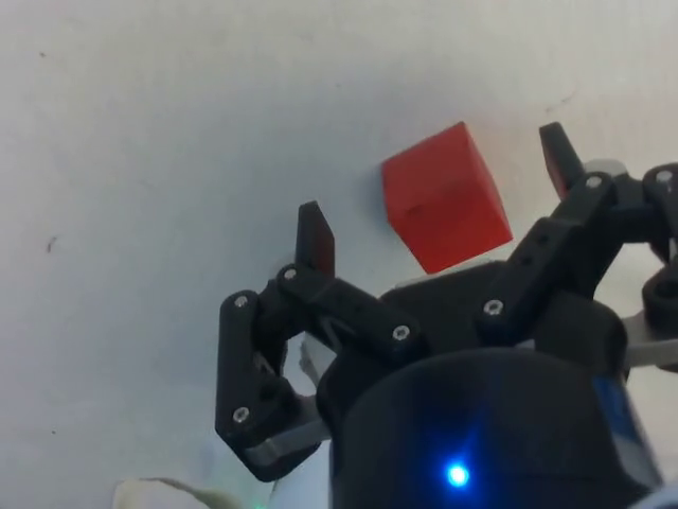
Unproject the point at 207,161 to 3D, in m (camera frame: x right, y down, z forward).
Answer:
(-0.073, -0.057, 0.351)

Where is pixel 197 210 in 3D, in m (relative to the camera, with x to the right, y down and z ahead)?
(-0.083, -0.032, 0.374)

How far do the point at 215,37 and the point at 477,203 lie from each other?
5.77 inches

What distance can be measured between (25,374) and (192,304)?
0.149 meters

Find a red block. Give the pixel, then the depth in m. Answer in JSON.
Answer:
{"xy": [444, 198], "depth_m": 0.311}

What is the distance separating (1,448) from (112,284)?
0.235m

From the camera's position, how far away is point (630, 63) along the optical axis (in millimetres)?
319

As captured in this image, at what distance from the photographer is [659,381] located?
0.497 metres

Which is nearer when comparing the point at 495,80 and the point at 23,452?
the point at 495,80

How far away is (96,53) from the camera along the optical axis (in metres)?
0.308

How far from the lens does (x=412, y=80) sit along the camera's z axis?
1.056ft

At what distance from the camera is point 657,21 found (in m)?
0.305

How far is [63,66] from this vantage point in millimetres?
311

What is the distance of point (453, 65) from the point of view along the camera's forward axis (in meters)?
0.317

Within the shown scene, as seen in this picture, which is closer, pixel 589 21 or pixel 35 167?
pixel 589 21

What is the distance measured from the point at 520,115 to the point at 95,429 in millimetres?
407

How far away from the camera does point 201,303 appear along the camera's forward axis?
0.428m

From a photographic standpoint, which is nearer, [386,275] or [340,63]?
[340,63]
